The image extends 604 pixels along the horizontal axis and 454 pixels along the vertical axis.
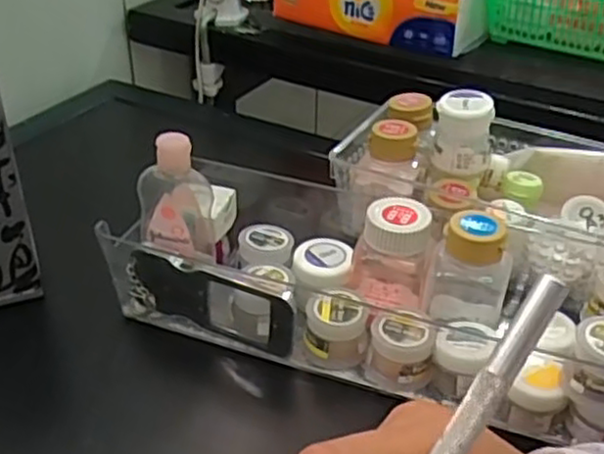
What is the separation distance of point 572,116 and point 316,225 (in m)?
0.223

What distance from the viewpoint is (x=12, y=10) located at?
24.11 inches

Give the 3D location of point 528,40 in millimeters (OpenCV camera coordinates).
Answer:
(189, -155, 602)

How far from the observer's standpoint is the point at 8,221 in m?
0.391

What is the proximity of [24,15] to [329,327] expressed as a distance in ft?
1.419

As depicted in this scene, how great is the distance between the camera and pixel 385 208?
38.5cm

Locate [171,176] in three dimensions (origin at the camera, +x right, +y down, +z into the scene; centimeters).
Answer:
(-7.0, -2.7, 38.2)

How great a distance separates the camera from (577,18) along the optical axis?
0.564 metres

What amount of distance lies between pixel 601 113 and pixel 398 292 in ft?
0.839

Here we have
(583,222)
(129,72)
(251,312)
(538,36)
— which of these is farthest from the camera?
(129,72)

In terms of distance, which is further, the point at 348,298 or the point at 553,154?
the point at 553,154

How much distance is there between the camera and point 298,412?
0.395 meters

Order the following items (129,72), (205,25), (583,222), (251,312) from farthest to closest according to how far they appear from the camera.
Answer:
1. (129,72)
2. (205,25)
3. (583,222)
4. (251,312)

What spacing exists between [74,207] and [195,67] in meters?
0.196

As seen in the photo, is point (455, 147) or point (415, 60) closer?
point (455, 147)

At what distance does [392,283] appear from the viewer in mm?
383

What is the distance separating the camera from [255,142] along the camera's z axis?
0.607 m

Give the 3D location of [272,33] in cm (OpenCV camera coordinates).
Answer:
(-2.7, -17.7, 65.7)

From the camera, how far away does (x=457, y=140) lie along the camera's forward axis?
450 mm

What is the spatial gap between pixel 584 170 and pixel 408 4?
0.195m

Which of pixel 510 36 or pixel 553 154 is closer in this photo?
pixel 553 154

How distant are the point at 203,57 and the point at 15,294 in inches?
13.28

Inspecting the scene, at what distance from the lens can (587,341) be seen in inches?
12.68
